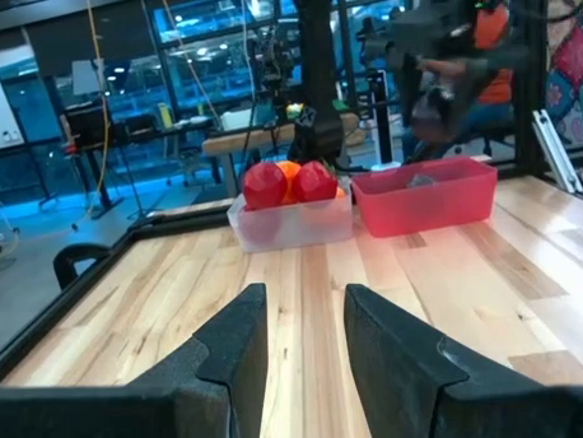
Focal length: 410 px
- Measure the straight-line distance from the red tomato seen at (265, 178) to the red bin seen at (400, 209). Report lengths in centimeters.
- About 19.1 centimeters.
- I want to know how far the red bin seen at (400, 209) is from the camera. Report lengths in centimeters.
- 56.5 centimeters or so.
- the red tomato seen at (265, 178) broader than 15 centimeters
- No.
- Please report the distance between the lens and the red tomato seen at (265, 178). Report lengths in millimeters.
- That's 580 millimeters.
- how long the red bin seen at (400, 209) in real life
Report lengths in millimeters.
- That's around 185 millimeters.
